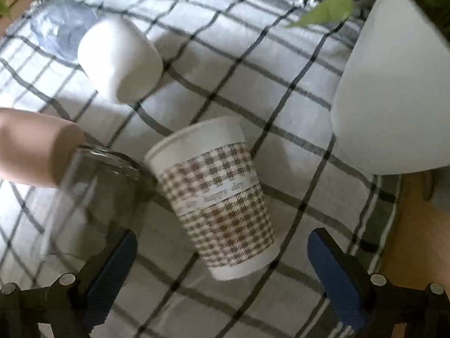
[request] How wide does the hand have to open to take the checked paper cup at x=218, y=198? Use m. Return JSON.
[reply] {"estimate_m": 0.056}
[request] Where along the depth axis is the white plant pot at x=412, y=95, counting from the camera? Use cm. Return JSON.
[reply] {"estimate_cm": 9.2}
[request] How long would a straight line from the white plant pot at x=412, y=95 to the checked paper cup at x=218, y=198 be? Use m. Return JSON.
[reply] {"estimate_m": 0.126}
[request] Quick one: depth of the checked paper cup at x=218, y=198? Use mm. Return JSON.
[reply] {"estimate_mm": 129}
